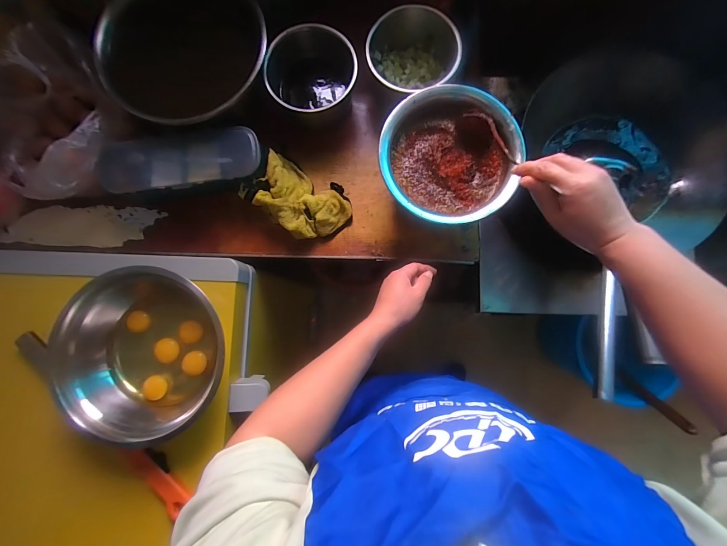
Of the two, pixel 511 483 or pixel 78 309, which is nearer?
pixel 511 483

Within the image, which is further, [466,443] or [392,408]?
[392,408]

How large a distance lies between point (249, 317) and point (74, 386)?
9.85 inches

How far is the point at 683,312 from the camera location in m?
0.289

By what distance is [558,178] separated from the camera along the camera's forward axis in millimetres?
330

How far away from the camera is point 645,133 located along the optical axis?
63.7cm

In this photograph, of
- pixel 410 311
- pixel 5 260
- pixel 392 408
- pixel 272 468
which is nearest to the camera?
pixel 272 468

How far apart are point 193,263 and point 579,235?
53.2 cm

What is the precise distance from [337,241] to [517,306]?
1.629 ft

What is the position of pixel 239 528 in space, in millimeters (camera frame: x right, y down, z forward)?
(-87, 179, 220)

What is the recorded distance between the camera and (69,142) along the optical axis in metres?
0.440

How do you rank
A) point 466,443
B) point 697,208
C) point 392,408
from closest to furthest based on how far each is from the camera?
point 466,443 → point 392,408 → point 697,208

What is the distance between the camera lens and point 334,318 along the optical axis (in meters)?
1.176

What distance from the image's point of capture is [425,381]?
0.526 metres

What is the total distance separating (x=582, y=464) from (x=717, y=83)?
730 mm

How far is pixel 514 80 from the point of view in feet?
2.301

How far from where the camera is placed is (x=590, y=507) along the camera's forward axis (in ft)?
0.629

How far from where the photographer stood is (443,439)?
23.4 centimetres

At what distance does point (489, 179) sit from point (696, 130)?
42.3 centimetres

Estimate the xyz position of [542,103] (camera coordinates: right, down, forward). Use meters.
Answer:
(0.318, -0.301, 0.561)

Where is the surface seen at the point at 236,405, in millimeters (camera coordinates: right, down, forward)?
(-205, 214, 508)

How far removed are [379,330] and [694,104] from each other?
701 millimetres

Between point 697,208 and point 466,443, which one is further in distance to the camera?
point 697,208
